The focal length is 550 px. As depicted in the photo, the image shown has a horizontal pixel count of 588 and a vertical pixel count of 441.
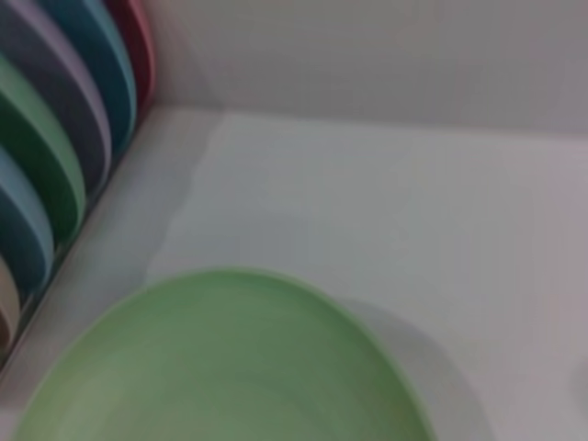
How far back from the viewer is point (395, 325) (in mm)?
310

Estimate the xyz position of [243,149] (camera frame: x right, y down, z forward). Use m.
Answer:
(-0.041, -0.052, 0.401)

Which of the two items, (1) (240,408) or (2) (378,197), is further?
(2) (378,197)

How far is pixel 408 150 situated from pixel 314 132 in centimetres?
6.9

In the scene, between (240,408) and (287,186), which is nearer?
(240,408)

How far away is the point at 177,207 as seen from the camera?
38.0cm

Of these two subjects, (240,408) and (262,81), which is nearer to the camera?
(240,408)

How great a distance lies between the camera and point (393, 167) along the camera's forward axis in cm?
37.0

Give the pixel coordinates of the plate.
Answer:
(231,368)

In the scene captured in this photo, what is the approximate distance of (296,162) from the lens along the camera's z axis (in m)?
0.385

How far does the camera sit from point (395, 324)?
0.310 metres

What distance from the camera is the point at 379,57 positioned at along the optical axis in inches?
14.07

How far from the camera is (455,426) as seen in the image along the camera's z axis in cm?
27.8

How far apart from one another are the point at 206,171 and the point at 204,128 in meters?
0.044

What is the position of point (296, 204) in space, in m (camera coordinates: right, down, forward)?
(-0.003, -0.011, 0.364)

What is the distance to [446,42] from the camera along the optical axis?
0.339m

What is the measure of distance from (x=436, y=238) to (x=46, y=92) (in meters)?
0.234

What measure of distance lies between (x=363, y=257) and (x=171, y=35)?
20.1 cm
